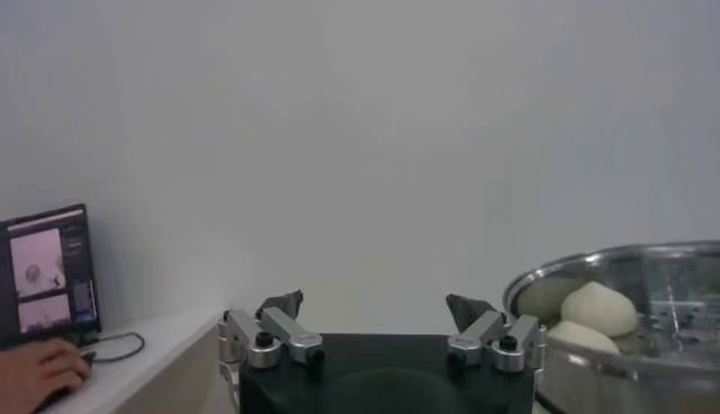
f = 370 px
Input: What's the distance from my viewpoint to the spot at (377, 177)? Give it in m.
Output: About 0.675 metres.
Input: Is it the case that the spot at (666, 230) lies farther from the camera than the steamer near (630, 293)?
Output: Yep.
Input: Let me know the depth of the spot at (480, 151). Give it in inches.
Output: About 25.6 inches.
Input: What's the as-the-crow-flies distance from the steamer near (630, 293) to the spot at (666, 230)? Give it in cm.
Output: About 27.4 centimetres.
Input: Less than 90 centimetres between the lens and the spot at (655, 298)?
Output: Yep.
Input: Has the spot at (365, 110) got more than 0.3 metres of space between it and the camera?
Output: Yep.
